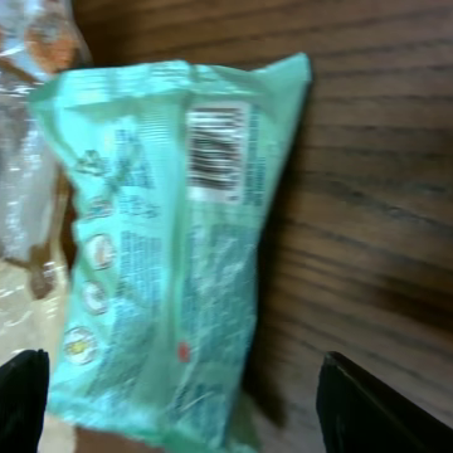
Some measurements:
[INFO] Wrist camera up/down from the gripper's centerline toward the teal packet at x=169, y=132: up
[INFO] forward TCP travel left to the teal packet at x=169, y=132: 0.04 meters
